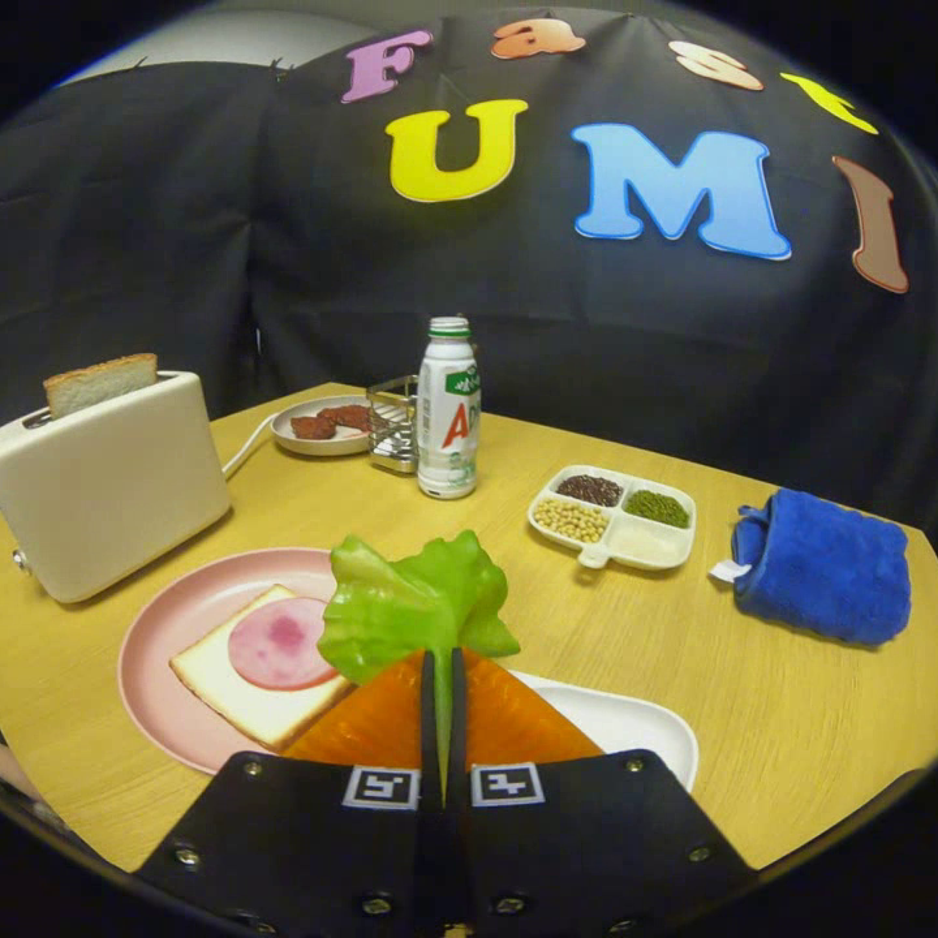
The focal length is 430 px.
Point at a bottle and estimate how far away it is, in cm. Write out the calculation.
Position in the image: (448, 411)
Edges: (416, 407), (480, 407)
Span in the image = 480 − 416 = 64 px
Real span ≈ 6.2 cm
Depth = focal length × real span ÷ span in the image = 430 × 6.2 ÷ 64 = 41.7 cm
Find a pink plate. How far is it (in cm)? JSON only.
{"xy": [175, 619], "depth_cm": 24.7}
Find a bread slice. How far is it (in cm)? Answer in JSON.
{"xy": [99, 383], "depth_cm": 24.9}
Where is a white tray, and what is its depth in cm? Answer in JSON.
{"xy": [632, 724], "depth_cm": 18.3}
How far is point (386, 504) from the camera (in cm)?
44.5
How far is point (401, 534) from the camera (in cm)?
39.3
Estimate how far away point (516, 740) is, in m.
0.084
